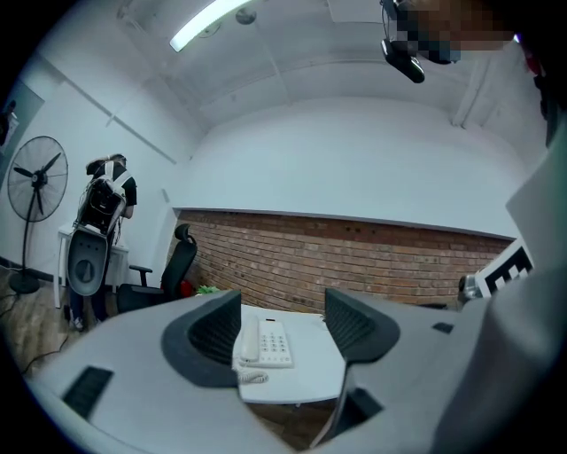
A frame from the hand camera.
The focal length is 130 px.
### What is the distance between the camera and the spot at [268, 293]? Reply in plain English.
I'd estimate 38.7 inches.

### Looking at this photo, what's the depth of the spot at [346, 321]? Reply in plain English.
Roughly 2.5 inches.

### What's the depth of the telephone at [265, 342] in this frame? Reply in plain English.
The telephone at [265, 342] sits about 13.7 inches away.

